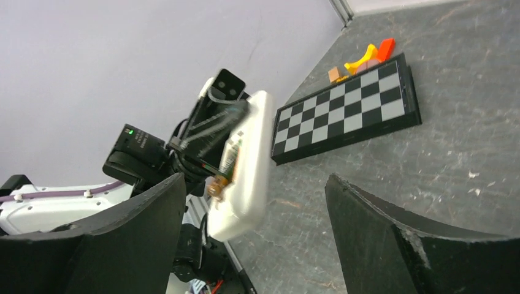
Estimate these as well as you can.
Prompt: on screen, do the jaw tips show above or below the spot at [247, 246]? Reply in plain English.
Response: In the picture, the jaw tips are above the spot at [247, 246].

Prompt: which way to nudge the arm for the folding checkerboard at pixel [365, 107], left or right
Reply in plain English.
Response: Aligning the TCP with the folding checkerboard at pixel [365, 107] requires a shift to the right.

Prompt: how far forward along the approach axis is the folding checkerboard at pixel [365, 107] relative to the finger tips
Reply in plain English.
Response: The gripper's remaining advance to be level with the folding checkerboard at pixel [365, 107] is 0.290 m.

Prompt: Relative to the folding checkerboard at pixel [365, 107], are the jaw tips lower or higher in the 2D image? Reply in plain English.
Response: The jaw tips are lower in the 2D image.

